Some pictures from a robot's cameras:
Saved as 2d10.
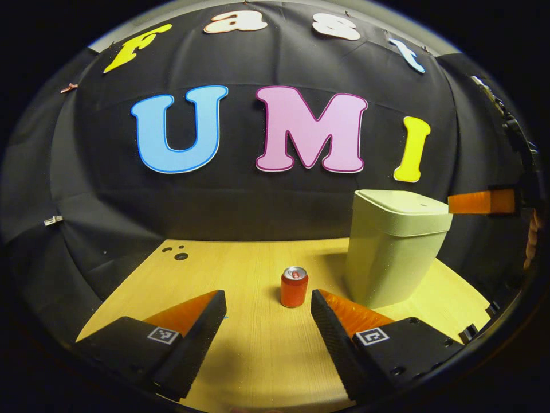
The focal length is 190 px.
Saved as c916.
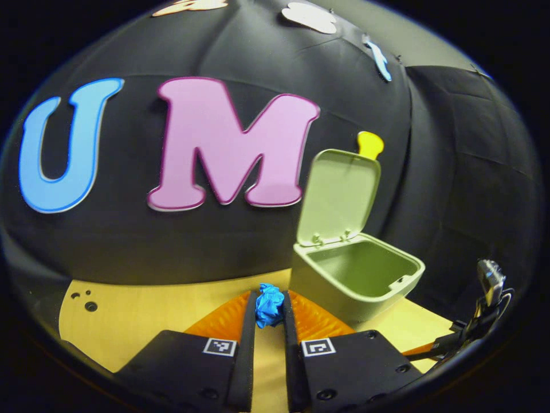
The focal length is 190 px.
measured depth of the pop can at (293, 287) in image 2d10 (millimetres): 364
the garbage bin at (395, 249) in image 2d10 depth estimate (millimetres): 268
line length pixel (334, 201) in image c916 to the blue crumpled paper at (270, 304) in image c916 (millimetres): 233
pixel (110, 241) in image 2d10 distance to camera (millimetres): 543
